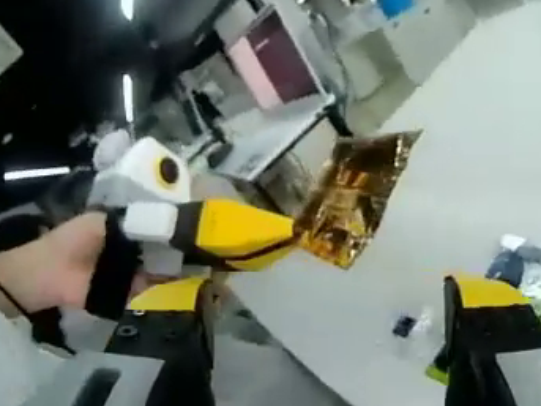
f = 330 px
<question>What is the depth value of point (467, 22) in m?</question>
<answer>1.85 m</answer>
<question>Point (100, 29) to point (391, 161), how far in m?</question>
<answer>3.89 m</answer>
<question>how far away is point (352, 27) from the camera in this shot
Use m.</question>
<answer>3.17 m</answer>
